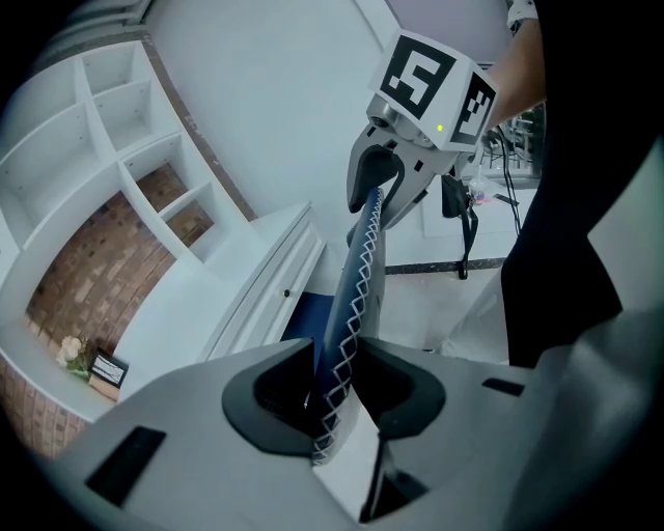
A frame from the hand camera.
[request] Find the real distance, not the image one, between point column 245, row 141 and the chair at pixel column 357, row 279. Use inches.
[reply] ~40.0 in
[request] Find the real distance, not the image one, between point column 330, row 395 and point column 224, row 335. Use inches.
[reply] ~10.2 in
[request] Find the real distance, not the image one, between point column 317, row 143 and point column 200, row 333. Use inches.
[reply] ~32.1 in
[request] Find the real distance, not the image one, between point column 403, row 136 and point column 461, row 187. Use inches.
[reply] ~32.6 in
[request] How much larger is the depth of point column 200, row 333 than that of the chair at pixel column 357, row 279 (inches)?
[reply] ~4.8 in
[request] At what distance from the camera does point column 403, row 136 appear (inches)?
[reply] ~4.3 in
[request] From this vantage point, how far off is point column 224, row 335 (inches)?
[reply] ~9.4 in
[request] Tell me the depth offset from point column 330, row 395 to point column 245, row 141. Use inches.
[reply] ~23.6 in
